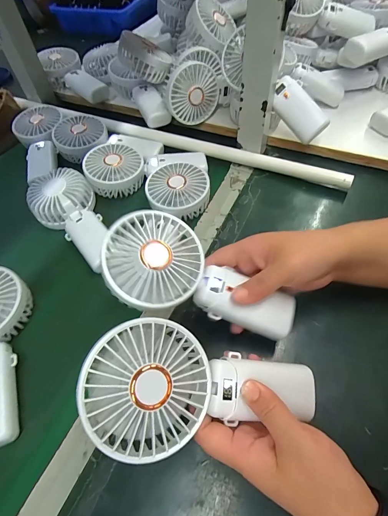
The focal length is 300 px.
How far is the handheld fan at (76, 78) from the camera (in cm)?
57.8
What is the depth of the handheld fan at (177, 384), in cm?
21.9
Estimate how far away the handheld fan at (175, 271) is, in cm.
27.1
